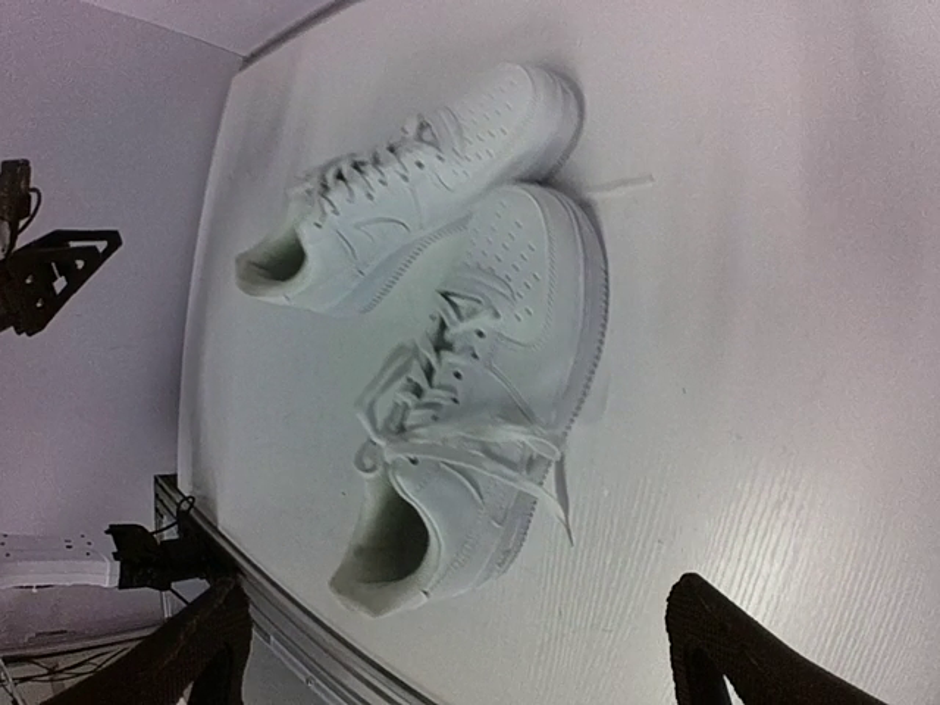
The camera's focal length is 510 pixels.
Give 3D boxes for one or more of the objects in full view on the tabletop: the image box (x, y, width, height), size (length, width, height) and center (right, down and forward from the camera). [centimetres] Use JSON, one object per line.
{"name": "white sneaker", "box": [330, 185, 278, 430], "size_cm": [25.9, 11.0, 10.4], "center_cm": [-0.2, 2.7, 30.2]}
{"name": "white sneaker", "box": [236, 65, 346, 251], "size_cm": [26.8, 6.5, 11.0], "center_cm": [-4.9, -10.9, 34.3]}

